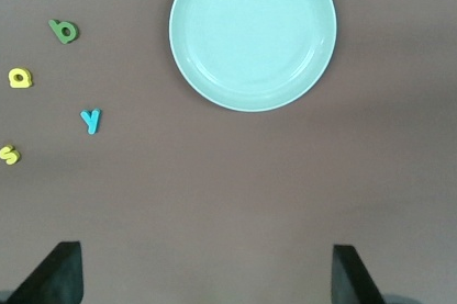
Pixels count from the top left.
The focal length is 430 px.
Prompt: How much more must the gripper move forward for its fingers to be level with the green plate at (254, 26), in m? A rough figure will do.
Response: 0.38 m

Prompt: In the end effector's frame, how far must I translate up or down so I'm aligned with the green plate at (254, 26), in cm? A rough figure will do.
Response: up by 11 cm

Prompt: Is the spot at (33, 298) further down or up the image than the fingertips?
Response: down

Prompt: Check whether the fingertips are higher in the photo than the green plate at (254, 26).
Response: no

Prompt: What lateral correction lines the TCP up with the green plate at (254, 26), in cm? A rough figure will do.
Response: right by 3 cm

